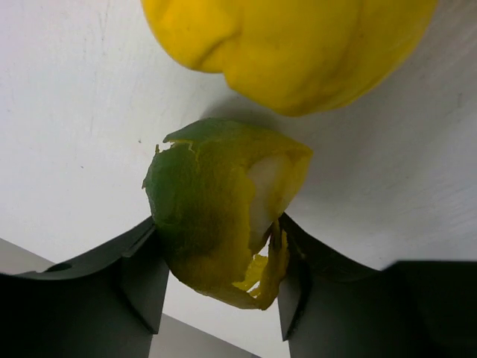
What distance is the yellow-green fruit at (227,177) from the robot's fingertips, in m? -> 0.06
